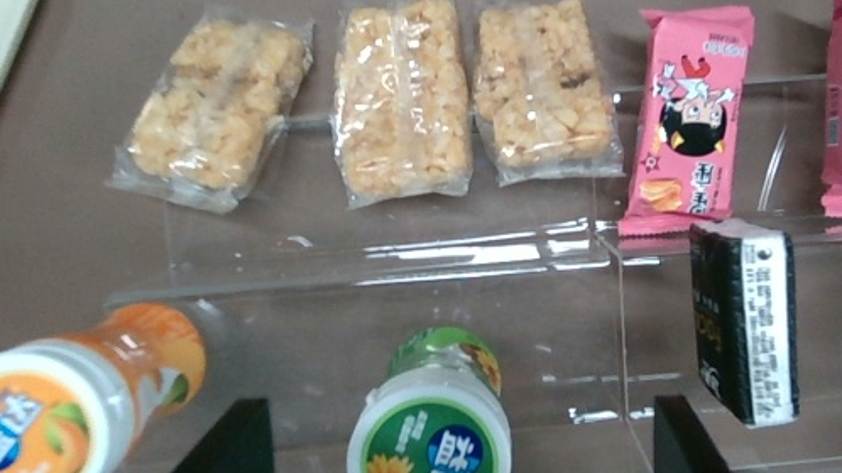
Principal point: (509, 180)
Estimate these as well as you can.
Output the position of the orange-bodied bottle minus the position of the fingertips, along camera axes x right, y up, z forward, in metres. (-0.132, -0.022, 0.051)
Provide the 3D position vector of the green gum in the camera's frame, axes x right, y up, z forward, in metres. (-0.026, -0.090, 0.215)
